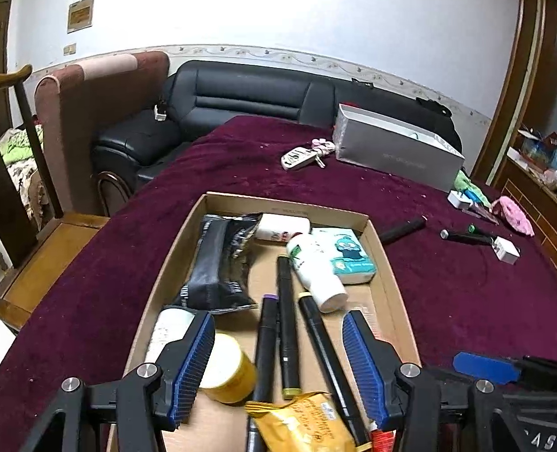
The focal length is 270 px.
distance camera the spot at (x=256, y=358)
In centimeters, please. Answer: 17.9
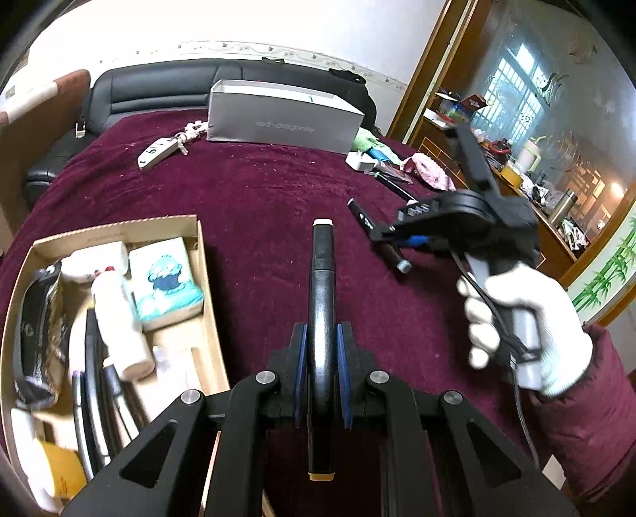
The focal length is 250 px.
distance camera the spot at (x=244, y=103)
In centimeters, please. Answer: 32.8
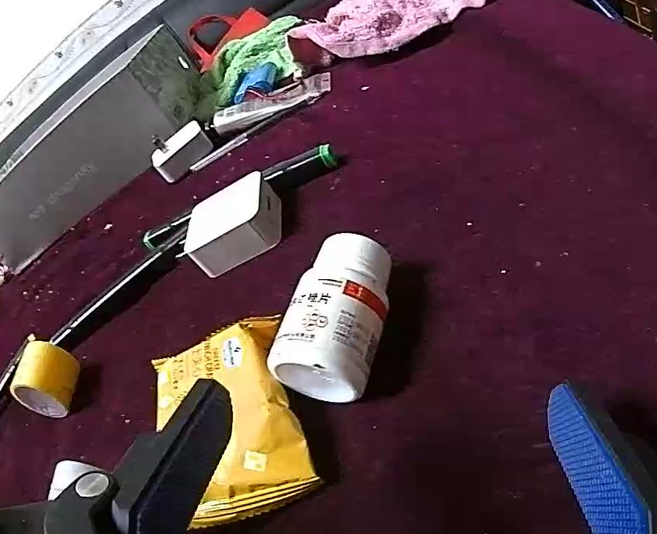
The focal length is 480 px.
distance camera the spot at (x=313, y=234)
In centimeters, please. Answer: 24.7
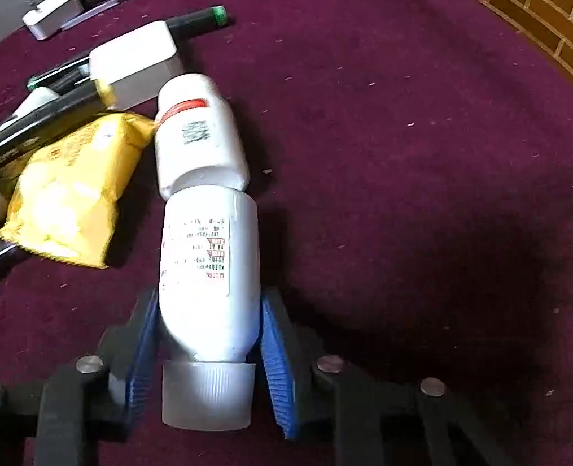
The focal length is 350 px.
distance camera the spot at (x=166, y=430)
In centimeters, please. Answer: 11.2
